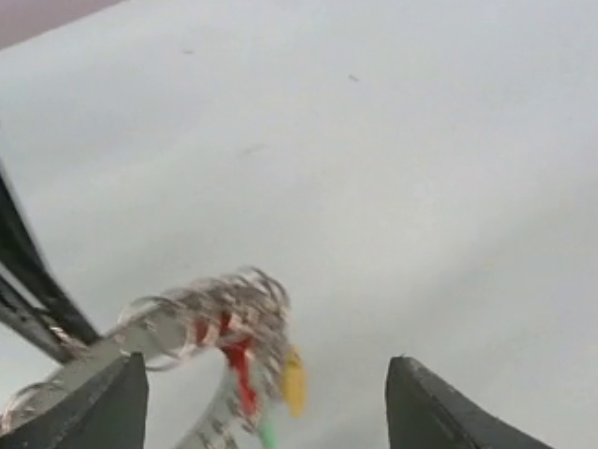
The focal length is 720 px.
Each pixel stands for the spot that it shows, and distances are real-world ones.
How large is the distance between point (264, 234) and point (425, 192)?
133 millimetres

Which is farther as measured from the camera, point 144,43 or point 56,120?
point 144,43

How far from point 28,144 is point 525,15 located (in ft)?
1.54

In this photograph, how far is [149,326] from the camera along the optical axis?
224mm

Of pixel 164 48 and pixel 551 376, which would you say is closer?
pixel 551 376

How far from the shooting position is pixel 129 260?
0.55 metres

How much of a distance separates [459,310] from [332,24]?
0.33 m

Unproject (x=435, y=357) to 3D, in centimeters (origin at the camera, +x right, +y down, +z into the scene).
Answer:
(9.3, 9.1, 48.9)

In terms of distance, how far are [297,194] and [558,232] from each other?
20.2 cm

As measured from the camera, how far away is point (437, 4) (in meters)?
0.71

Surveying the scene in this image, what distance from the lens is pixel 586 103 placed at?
630 mm

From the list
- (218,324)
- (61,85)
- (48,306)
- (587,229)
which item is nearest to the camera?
(48,306)

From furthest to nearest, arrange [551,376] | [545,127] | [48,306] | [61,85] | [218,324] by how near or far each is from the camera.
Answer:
[61,85]
[545,127]
[551,376]
[218,324]
[48,306]

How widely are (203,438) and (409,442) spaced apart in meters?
0.17

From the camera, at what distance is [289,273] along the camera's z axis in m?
0.54

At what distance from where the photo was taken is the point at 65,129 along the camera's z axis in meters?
0.63

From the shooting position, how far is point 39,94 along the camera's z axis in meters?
0.66

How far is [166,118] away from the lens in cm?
63.5

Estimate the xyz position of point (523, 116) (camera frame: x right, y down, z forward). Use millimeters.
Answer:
(189, -90, 624)

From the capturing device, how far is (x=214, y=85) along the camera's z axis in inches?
25.91

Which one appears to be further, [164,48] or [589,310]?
[164,48]

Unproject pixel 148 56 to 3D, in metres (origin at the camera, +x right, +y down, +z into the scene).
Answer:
(-0.142, -0.157, 0.685)

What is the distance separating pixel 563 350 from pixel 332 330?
0.519 feet
